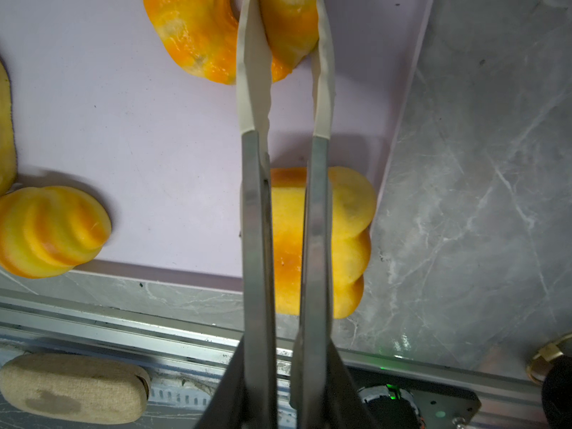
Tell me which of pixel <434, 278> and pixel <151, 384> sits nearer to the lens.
pixel <434, 278>
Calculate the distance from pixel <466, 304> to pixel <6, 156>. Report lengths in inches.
15.6
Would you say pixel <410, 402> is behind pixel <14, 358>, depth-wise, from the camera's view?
No.
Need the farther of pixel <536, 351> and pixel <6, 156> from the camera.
pixel <536, 351>
